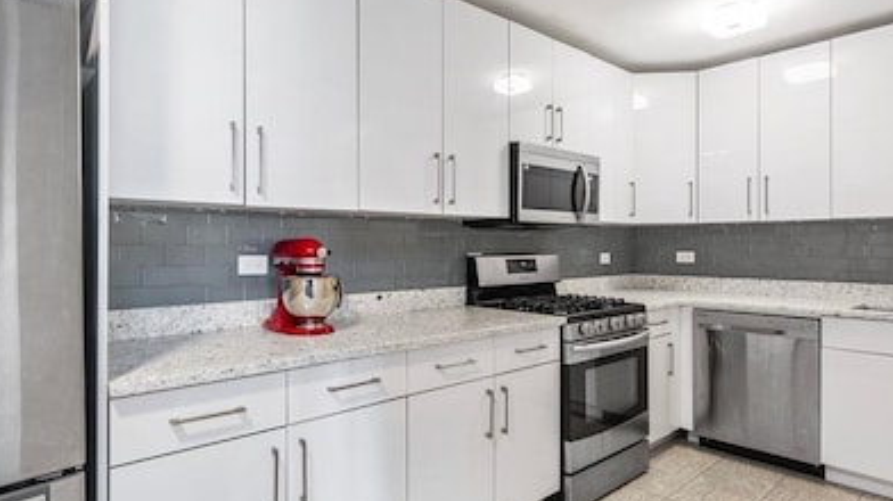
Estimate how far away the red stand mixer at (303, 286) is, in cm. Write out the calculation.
Edges: (303, 237), (303, 335)
Actual size ≈ 35.9 cm
Apparent size = 335 - 237 = 98 px
Focal length ≈ 560 px
Depth = focal length × actual size / apparent size = 560 × 35.9 / 98 = 205.1 cm
